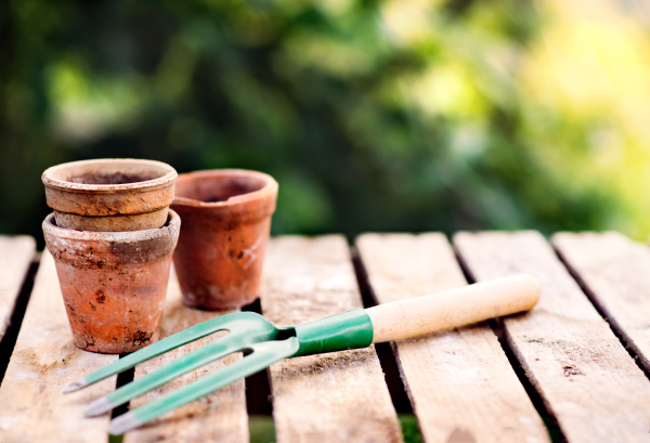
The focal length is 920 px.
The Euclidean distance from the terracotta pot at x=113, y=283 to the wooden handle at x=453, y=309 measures 0.202m.
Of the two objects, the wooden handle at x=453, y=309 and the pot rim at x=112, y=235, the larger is the wooden handle.
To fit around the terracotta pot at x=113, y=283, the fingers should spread 0.069m.
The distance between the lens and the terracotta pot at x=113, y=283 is 0.519m.
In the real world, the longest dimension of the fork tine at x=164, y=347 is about 0.111m.
